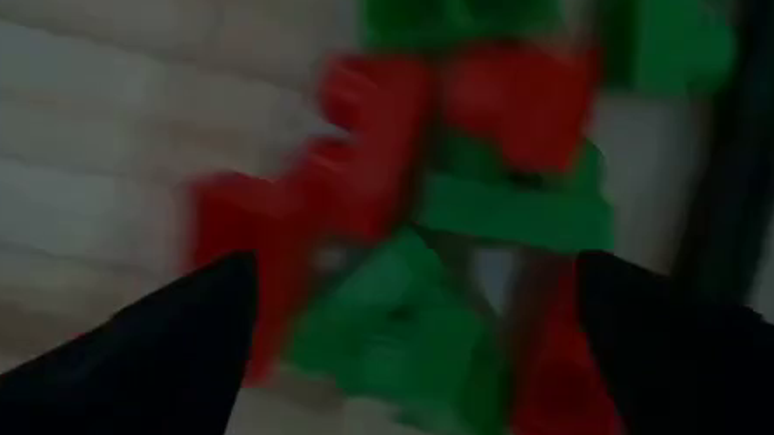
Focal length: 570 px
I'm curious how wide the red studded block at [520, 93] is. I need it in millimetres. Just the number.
46
